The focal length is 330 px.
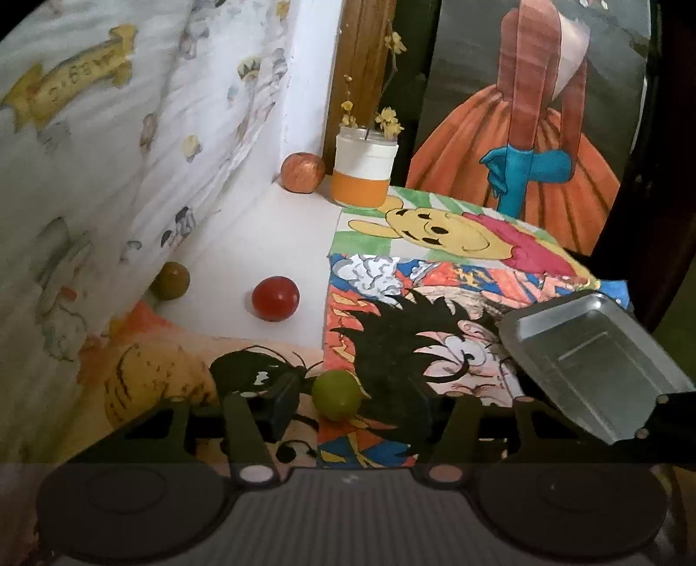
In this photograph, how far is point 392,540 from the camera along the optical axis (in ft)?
0.14

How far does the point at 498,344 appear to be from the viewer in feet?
0.76

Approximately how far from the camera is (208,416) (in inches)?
3.40

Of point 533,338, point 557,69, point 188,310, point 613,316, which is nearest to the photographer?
point 188,310

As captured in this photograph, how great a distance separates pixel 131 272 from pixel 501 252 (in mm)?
386

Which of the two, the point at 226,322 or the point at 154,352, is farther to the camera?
the point at 226,322

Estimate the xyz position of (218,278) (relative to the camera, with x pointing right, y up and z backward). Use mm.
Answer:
(-105, 19, -242)

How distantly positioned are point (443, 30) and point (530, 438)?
2.443 feet

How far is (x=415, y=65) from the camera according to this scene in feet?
1.77

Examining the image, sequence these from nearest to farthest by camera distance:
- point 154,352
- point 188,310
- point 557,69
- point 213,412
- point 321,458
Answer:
1. point 213,412
2. point 154,352
3. point 321,458
4. point 188,310
5. point 557,69

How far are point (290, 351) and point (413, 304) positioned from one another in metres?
0.11

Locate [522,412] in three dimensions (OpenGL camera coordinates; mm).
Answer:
(50, -32, -82)

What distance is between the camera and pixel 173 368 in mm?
112

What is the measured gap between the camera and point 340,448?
0.15 metres

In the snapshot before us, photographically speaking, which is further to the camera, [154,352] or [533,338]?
[533,338]

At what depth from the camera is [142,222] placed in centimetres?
14.7

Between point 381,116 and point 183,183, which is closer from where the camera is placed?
point 183,183

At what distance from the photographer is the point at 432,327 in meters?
0.24

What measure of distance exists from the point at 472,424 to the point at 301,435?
0.316 feet

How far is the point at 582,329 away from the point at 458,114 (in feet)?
1.80

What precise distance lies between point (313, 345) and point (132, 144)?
6.15 inches

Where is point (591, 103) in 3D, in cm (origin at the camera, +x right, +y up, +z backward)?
(58.5, 48.3, -50.7)

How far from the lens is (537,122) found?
570 mm
